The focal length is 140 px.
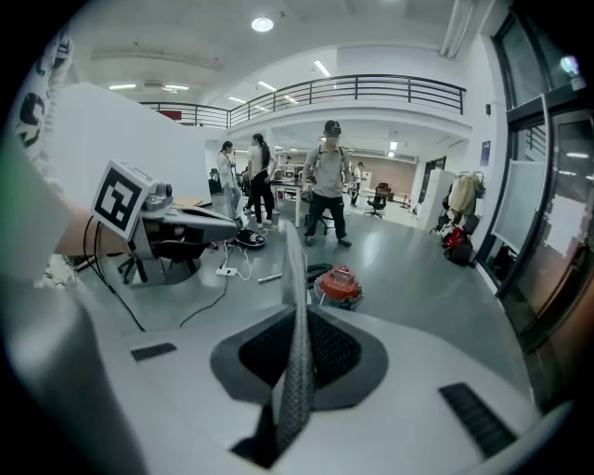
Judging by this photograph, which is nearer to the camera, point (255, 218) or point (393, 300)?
point (393, 300)

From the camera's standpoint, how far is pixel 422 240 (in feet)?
7.604

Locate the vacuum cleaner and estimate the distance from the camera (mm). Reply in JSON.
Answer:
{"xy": [340, 286], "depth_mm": 750}

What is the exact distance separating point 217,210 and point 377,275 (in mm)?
3989

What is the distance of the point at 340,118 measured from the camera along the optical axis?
2847 mm

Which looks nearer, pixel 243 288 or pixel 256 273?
pixel 243 288

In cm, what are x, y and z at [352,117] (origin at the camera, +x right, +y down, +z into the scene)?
(122.8, -288.8, 269.4)

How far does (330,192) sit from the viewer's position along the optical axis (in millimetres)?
1681

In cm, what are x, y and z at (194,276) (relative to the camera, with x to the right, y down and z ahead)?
(-118.2, 45.6, 128.5)

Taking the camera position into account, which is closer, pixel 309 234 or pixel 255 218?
pixel 309 234

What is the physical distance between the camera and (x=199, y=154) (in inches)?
126.20

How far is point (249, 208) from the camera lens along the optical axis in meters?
3.313

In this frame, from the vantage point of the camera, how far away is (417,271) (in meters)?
1.496

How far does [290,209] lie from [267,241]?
1.865 meters

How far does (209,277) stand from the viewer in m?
1.307

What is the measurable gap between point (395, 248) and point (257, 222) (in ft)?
8.192

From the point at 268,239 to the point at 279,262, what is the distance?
59.5 centimetres

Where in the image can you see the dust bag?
[288, 288]

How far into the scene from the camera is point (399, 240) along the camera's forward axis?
228.0 cm
